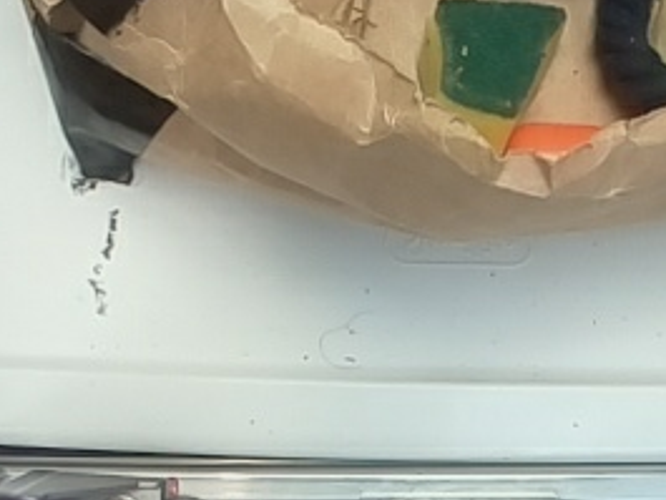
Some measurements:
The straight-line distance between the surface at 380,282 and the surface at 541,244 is 0.06 meters.
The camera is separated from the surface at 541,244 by 0.28 meters.
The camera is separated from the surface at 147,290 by 0.29 meters.
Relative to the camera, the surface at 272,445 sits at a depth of 0.28 meters.
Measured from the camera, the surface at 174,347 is 0.28 meters away.
